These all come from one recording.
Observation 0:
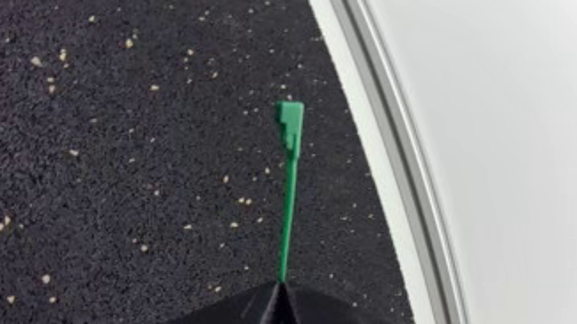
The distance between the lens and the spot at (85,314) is 18.0 centimeters.
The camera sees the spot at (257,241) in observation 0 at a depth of 28.6 centimeters.
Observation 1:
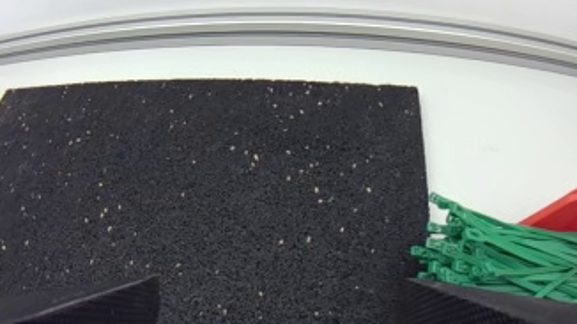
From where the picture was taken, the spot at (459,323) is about 8.9 centimeters away.
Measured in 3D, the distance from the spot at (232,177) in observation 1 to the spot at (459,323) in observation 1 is 32.4 centimeters.
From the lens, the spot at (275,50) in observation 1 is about 52.3 centimeters away.
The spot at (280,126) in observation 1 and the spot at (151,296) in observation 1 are 33.0 centimeters apart.
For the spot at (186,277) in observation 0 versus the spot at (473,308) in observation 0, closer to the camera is the spot at (186,277) in observation 0.
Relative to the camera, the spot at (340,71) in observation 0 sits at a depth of 47.2 centimeters.
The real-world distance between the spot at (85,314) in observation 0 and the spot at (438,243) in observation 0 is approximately 43.1 centimeters.
